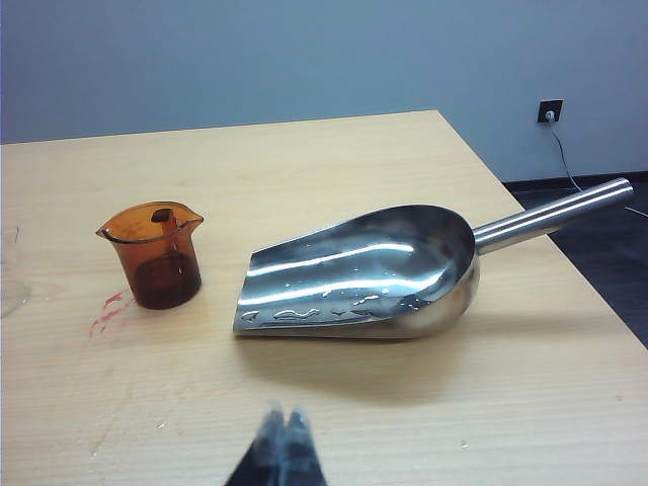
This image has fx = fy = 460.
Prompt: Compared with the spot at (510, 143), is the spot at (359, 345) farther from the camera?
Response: no

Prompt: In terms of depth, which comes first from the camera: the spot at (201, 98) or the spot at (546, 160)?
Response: the spot at (201, 98)

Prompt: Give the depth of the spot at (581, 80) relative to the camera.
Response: 1.86 m

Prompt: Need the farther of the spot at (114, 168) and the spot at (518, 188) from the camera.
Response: the spot at (518, 188)

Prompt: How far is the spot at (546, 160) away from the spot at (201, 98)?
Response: 1.49 m

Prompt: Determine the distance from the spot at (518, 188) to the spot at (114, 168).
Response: 1.92 m

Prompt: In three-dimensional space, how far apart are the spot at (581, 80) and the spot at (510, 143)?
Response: 0.35 m

